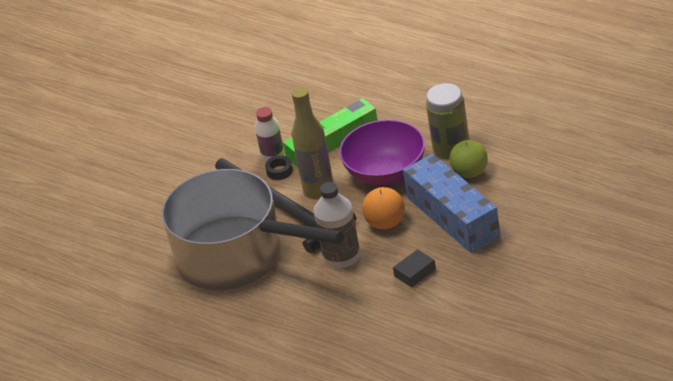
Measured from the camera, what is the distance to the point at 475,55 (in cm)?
434.1

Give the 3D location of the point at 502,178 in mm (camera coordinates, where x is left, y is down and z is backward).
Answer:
(-305, -21, -4052)

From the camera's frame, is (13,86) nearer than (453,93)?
No

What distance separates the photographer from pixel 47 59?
4.535 m

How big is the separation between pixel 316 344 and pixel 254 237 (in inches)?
8.98

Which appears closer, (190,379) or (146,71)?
(190,379)

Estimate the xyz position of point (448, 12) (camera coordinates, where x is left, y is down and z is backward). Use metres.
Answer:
(-0.225, -0.360, -4.462)

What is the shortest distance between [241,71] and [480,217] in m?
0.747

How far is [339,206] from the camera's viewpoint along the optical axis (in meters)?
3.859

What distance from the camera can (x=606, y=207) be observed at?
3953 mm

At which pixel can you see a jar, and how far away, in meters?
(446, 118), 4.048 meters

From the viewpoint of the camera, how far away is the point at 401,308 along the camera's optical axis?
3832mm

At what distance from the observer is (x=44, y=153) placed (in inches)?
169.37

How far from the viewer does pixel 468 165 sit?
4.025 metres

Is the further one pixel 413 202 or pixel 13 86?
pixel 13 86

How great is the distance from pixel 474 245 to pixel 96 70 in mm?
991

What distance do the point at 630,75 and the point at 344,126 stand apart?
0.559 meters

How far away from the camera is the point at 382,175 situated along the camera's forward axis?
158.29 inches
